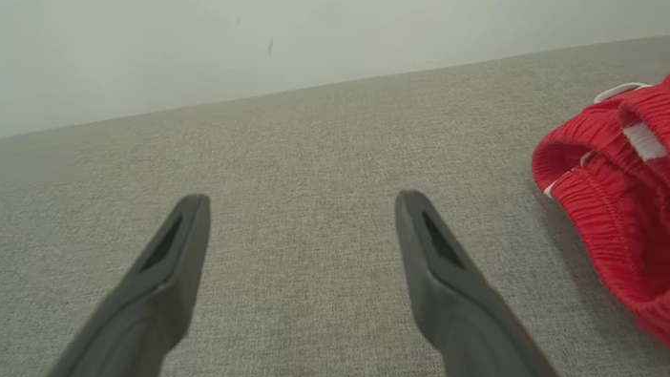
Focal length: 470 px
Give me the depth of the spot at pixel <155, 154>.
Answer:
Estimated at 33.6 cm.
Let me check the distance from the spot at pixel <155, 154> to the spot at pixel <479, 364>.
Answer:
I'd say 31.0 cm.
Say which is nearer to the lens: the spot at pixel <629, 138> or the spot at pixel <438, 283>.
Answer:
The spot at pixel <438, 283> is in front.
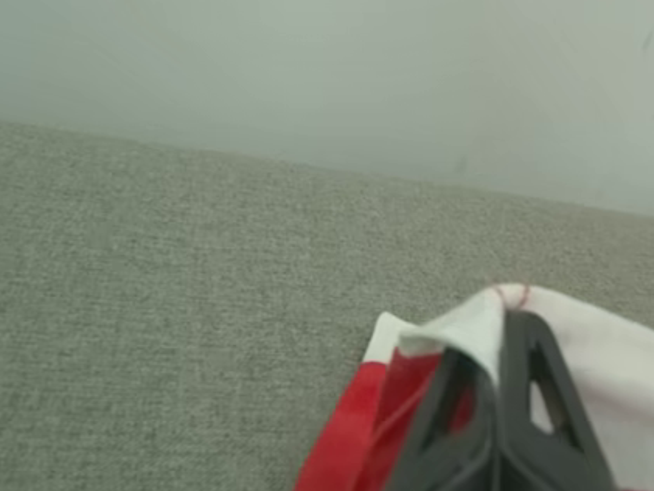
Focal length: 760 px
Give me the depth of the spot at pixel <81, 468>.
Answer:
Estimated at 16.0 cm.
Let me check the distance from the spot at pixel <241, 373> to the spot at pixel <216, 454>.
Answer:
I'd say 2.7 cm.
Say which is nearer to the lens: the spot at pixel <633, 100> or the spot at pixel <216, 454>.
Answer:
The spot at pixel <216, 454> is in front.
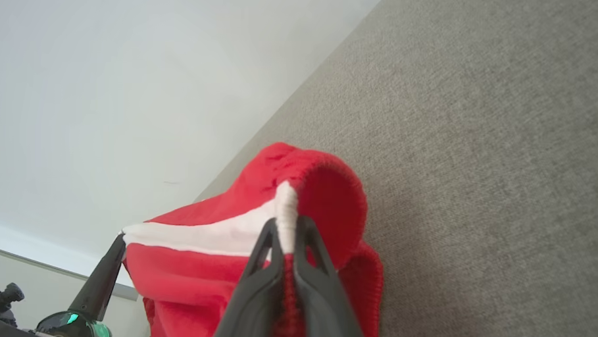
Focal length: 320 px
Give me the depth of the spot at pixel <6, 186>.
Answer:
Estimated at 76.6 cm.
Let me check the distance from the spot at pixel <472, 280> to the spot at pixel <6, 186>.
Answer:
I'd say 101.1 cm.
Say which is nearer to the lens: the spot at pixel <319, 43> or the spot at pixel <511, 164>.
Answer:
The spot at pixel <511, 164> is in front.
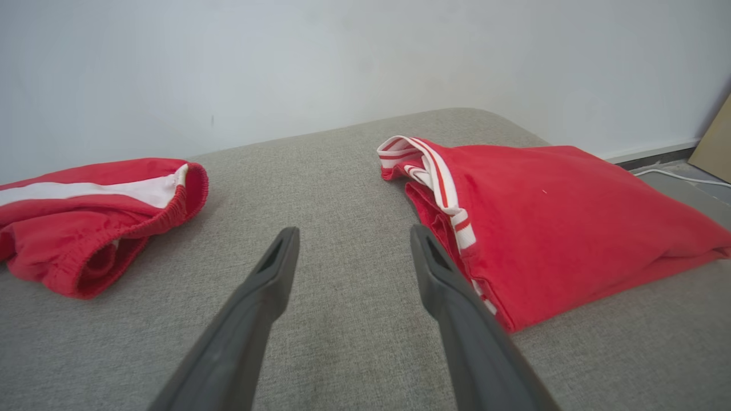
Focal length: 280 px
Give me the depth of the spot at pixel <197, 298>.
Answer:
Estimated at 17.4 cm.
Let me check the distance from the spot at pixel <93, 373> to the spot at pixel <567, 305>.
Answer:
I'd say 25.5 cm.
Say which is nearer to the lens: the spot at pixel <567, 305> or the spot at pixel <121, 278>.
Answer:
The spot at pixel <567, 305> is in front.
